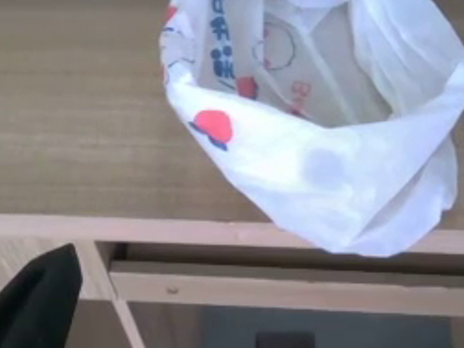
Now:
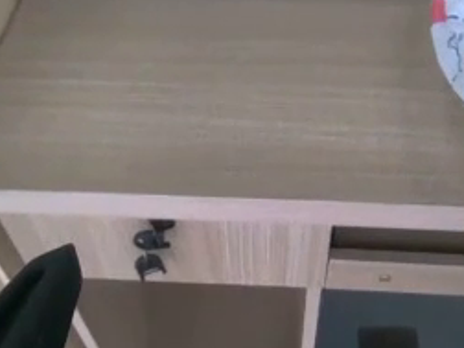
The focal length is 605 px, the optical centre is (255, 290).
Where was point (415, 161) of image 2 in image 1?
[165, 173]
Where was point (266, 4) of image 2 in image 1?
[63, 15]
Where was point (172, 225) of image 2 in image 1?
out of view
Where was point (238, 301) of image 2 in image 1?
hidden
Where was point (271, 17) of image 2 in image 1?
[64, 28]
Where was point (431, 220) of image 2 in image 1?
[174, 233]
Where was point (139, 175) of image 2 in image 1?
out of view
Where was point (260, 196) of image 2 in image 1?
out of view
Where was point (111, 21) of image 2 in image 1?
out of view
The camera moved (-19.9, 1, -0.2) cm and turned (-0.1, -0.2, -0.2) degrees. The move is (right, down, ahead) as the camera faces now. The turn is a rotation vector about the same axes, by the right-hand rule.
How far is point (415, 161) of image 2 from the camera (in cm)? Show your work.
Same point in image 1: (165, 173)
Lens distortion: small
Without the rotation = (165, 173) rotated by (0.1, 0.2, 0.2) degrees = (168, 172)
Parallax in x = 168 − 415 = -247 px
Pixels from centre = 168 − 255 = -87 px
Depth = (focal length × move right − pixels from centre × move ahead) / parallax = (605 × (-19.9) − (-87) × (-0.2)) / (-247) = (-12039.5 − 17.4) / (-247) = -12056.9 / (-247) = 48.8 cm
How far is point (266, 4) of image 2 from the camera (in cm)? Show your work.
Same point in image 1: (63, 15)
Lens distortion: small
Without the rotation = (63, 15) rotated by (0.1, 0.2, 0.2) degrees = (66, 13)
Parallax in x = 66 − 266 = -200 px
Pixels from centre = 66 − 255 = -189 px
Depth = (focal length × move right − pixels from centre × move ahead) / parallax = (605 × (-19.9) − (-189) × (-0.2)) / (-200) = (-12039.5 − 37.8) / (-200) = -12077.3 / (-200) = 60.4 cm
